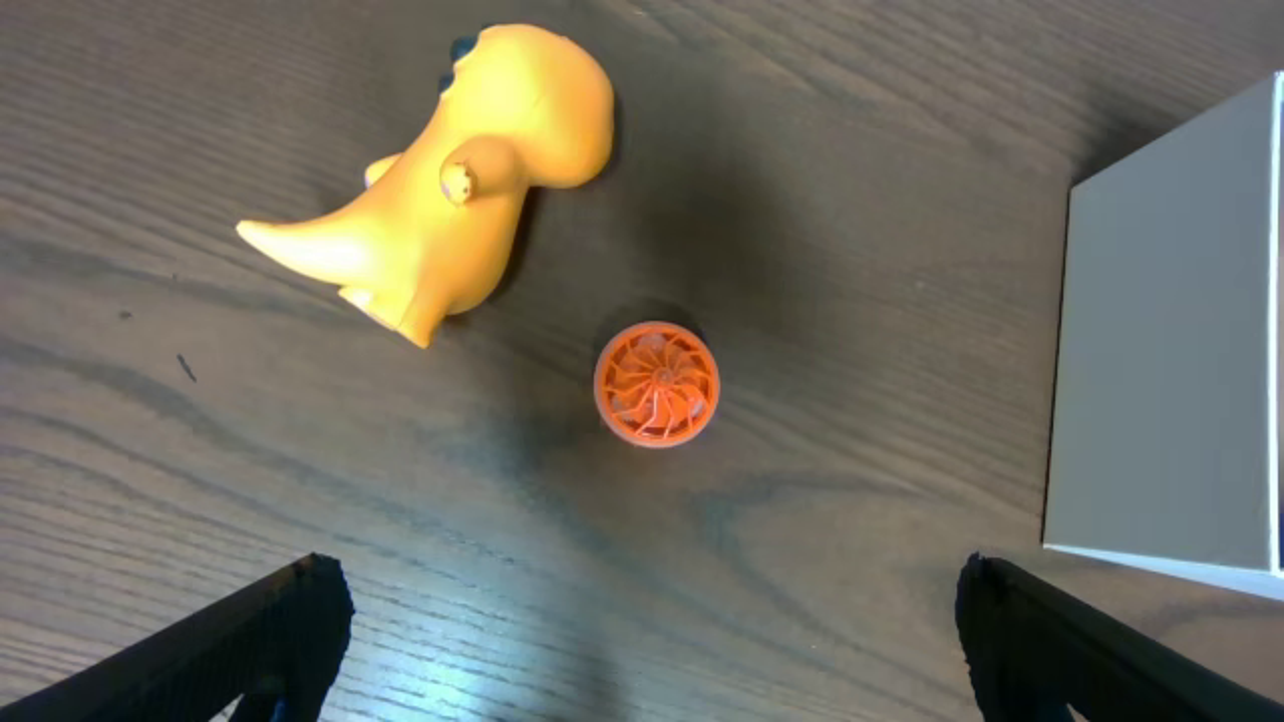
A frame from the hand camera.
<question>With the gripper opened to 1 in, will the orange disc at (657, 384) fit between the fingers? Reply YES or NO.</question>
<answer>NO</answer>
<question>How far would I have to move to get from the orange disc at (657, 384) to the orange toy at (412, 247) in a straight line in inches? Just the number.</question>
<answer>4.1</answer>
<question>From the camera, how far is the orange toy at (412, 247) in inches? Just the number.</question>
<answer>8.9</answer>
